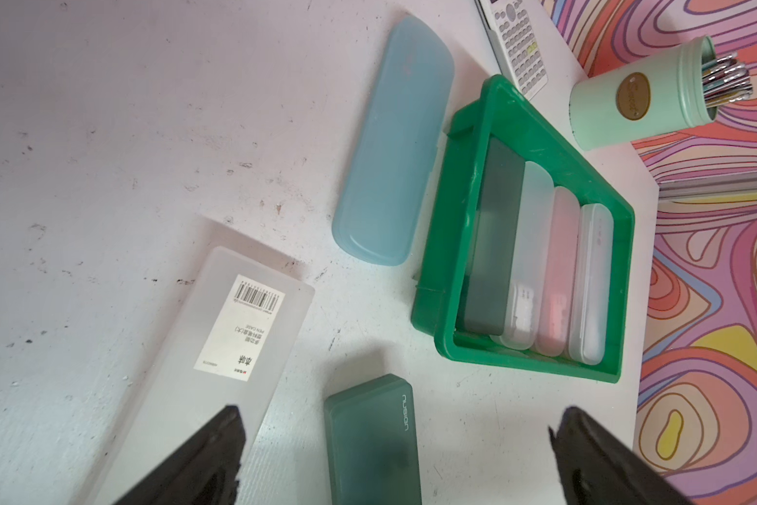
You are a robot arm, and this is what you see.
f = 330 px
Q: Right or left: which way to slide the gripper toward the black-on-white barcode label seen at [243, 323]?
A: Left.
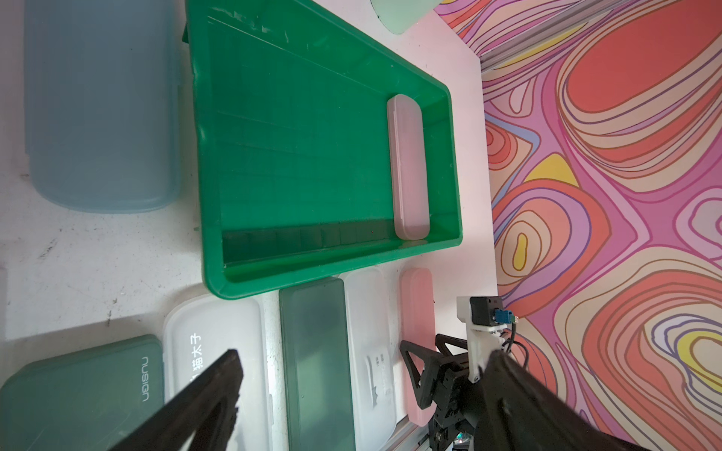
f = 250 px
Q: Right or left: which way to slide the gripper toward the pink translucent pencil case seen at [417, 287]?
A: Right.
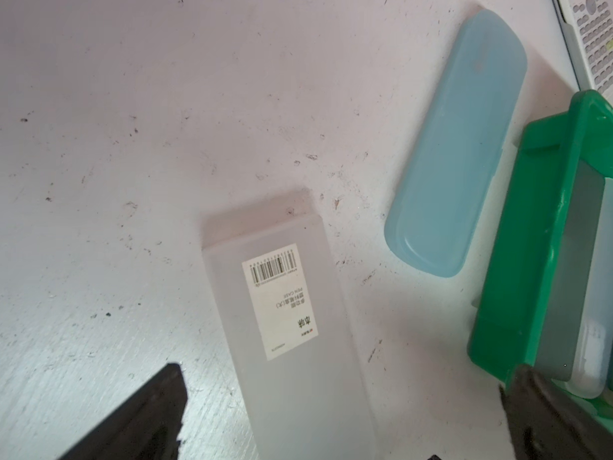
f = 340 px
Q: Right or left: which way to slide the gripper toward the black-on-white barcode label?
A: Left.
